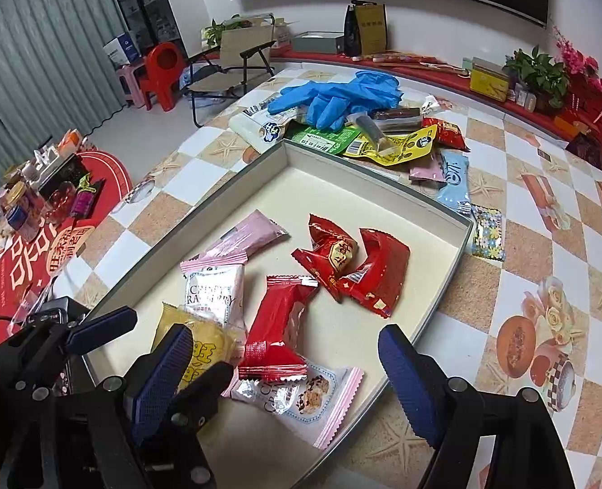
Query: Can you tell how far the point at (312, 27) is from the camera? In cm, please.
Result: 134.1
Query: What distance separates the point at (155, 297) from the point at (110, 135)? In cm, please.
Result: 243.0
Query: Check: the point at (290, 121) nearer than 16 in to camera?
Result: yes
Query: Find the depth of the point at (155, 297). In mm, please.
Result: 224
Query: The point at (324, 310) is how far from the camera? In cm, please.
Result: 20.0
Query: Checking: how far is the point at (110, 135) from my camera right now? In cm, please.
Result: 185.5
